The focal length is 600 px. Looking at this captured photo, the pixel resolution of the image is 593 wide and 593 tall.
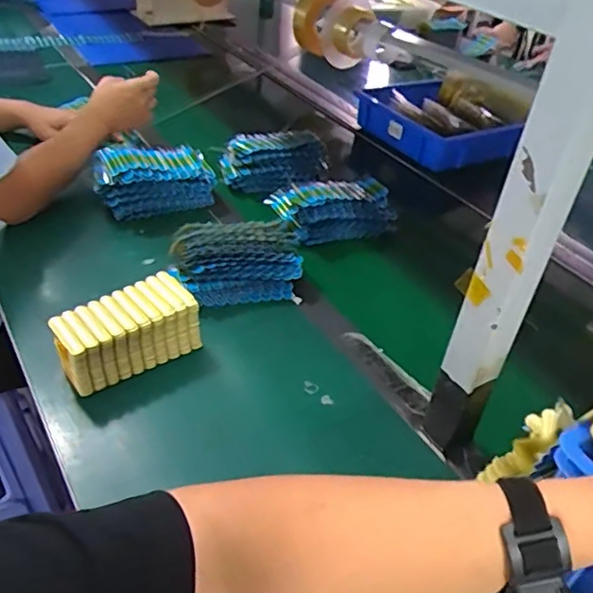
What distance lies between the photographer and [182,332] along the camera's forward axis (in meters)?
0.72

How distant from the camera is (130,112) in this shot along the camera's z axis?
3.445 ft

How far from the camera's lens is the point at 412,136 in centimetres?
120.7

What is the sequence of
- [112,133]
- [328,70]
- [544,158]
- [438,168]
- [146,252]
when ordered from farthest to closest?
[328,70]
[438,168]
[112,133]
[146,252]
[544,158]

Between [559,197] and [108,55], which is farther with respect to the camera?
[108,55]

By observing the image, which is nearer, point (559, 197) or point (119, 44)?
point (559, 197)

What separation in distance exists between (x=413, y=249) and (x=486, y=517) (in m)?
1.03

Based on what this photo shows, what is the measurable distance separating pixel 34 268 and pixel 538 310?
2.914 ft

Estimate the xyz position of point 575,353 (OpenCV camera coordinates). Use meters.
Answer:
(0.525, 0.107, 1.131)

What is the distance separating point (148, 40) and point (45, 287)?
0.90 m

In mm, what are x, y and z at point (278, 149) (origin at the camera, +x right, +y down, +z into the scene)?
(-31, -256, 1050)

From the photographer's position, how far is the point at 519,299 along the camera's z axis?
20.78 inches

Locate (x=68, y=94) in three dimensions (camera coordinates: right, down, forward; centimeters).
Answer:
(-51.1, -45.4, 134.7)

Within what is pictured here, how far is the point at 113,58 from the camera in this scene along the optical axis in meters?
1.55

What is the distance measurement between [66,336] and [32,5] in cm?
130.3

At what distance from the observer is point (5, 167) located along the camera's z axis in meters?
0.82

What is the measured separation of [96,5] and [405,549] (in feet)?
5.89

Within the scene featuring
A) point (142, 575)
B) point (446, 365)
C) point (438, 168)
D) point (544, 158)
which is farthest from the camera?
point (438, 168)

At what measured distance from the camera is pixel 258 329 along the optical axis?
789 mm

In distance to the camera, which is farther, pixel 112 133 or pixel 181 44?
pixel 181 44

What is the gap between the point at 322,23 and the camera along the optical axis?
54.89 inches

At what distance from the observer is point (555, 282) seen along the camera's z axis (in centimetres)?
105.4

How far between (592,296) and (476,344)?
1.960 feet
